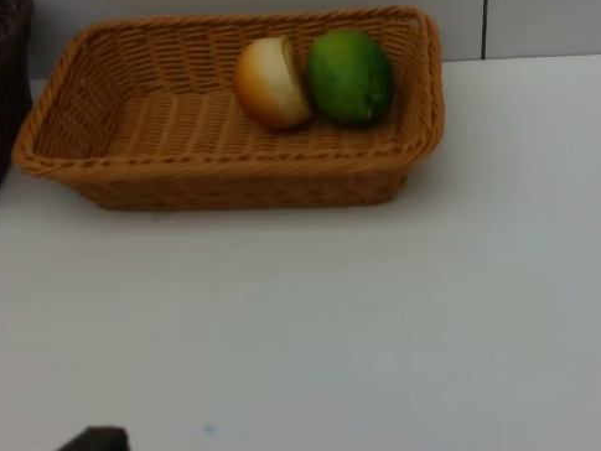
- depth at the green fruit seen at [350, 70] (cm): 52.2
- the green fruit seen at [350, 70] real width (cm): 6.1
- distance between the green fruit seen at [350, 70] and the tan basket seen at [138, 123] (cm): 18.0
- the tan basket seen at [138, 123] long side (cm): 27.8
